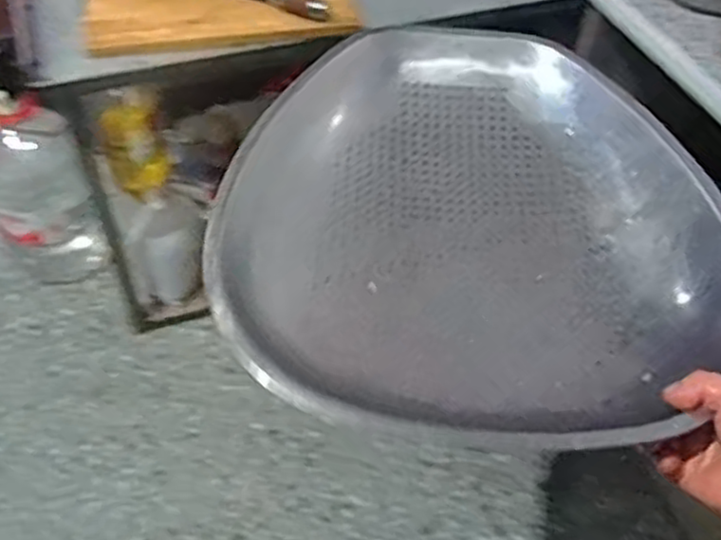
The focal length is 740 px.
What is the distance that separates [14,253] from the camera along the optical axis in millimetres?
1722

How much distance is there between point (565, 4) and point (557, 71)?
0.66m

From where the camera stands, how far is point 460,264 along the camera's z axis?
0.64 m

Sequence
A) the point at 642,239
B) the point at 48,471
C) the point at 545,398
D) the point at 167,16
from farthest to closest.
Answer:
the point at 48,471 → the point at 167,16 → the point at 642,239 → the point at 545,398

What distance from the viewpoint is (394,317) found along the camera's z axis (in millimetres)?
592

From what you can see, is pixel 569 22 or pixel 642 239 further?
pixel 569 22

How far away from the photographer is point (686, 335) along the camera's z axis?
551 mm

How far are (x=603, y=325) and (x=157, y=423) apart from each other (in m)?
1.12

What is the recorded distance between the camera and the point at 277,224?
591 mm

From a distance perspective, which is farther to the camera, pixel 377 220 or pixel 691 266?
pixel 377 220

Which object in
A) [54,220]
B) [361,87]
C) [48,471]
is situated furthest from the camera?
[54,220]

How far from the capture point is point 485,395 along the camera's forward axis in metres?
0.54

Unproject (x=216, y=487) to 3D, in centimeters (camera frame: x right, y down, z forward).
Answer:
(-27.6, 41.8, 140.9)

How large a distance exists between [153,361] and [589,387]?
1207 millimetres

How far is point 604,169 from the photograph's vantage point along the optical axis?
0.66m

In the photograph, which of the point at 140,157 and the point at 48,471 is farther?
the point at 140,157

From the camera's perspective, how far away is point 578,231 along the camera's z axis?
645 millimetres

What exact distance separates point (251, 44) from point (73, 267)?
2.690ft

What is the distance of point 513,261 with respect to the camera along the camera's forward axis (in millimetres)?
639

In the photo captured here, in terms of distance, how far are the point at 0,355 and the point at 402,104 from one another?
123.8 cm

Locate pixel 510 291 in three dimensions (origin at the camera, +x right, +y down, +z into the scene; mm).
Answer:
(124, 18, 623)

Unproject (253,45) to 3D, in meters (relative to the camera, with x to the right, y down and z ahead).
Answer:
(-0.171, -0.359, 1.187)

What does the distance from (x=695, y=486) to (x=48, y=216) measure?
1441mm
